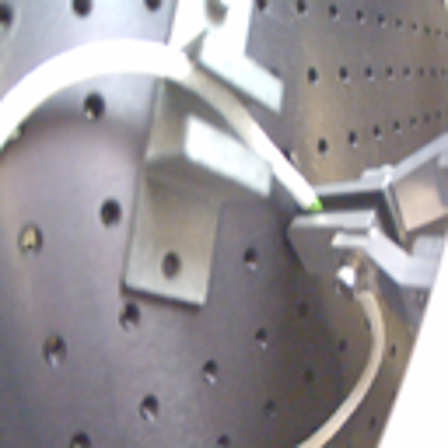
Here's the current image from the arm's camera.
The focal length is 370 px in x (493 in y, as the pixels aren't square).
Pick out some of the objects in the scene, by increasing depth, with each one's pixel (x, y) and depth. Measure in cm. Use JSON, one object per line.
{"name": "metal bracket", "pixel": [194, 162], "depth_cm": 9.0}
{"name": "metal bracket", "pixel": [215, 33], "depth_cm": 12.2}

